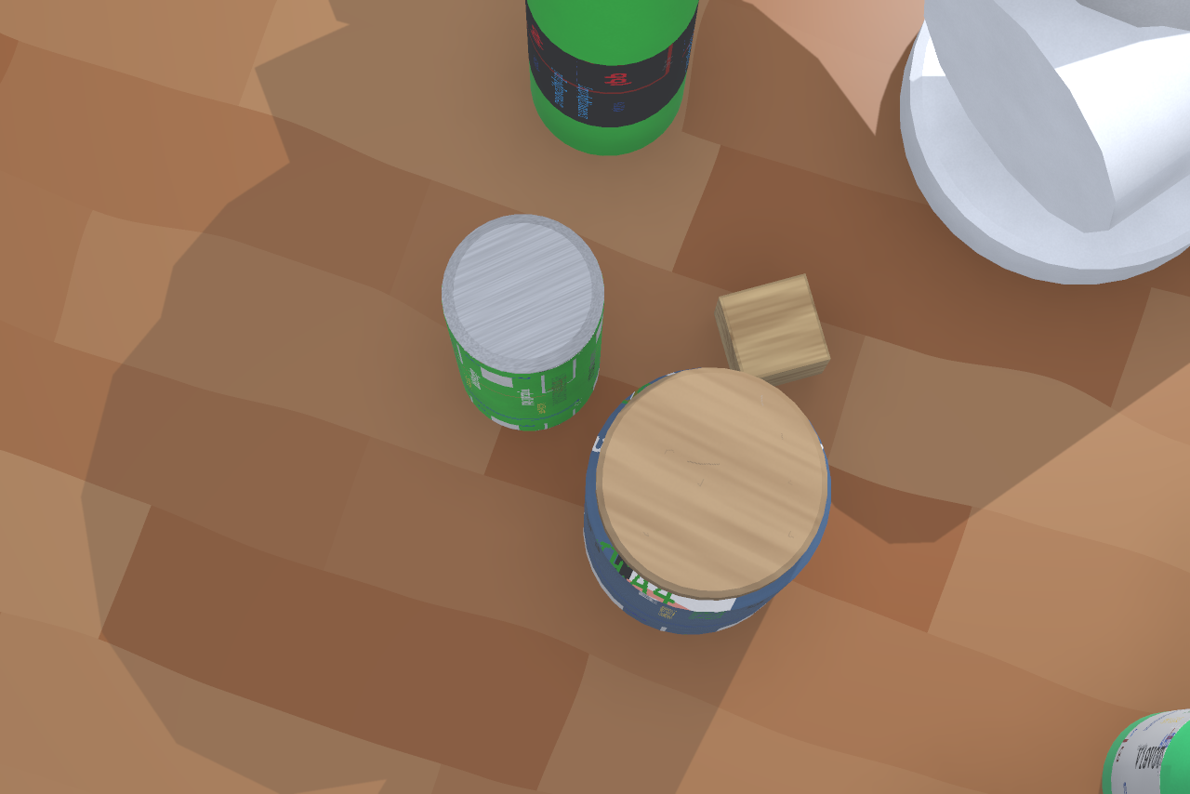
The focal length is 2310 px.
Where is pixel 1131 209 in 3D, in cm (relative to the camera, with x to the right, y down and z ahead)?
(17.7, -6.2, 76.3)

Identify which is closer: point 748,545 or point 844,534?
point 748,545

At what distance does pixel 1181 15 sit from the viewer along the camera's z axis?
2.365 ft

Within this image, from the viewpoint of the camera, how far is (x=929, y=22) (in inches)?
31.46

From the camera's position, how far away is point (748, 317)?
84.9 centimetres

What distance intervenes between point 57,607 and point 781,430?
0.983ft

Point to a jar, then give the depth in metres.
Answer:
(704, 499), 0.726 metres

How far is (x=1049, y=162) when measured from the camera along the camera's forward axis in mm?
777

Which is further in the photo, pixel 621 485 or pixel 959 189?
pixel 959 189

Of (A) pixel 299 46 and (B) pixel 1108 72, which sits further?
(A) pixel 299 46

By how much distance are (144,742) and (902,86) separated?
0.380 m

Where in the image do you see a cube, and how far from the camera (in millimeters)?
(773, 331), 848 millimeters

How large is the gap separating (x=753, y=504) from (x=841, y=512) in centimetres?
15.2

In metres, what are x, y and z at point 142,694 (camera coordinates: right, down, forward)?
(-0.168, 0.111, 0.858)

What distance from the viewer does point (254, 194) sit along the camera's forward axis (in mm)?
889

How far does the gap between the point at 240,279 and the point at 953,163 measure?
27.3 cm

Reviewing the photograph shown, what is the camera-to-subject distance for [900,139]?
0.895 m

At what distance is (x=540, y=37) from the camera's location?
2.592 feet

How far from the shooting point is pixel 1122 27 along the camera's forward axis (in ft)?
2.376
